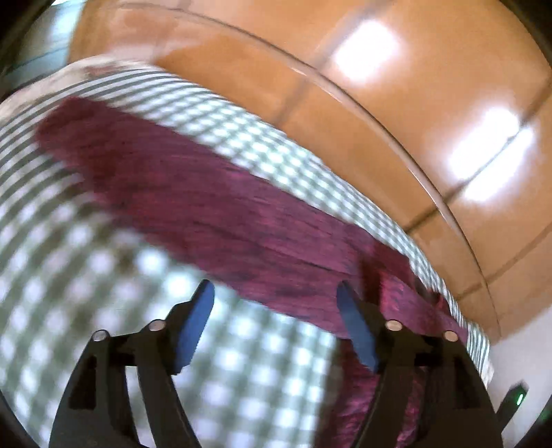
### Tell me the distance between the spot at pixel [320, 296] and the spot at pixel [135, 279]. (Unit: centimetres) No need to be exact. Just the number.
16

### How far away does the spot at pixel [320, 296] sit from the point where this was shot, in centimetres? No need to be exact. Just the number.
19

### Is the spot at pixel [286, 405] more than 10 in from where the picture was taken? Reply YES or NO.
NO

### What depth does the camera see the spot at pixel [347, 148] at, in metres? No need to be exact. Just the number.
0.39

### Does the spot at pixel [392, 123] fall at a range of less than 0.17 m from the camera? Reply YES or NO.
NO

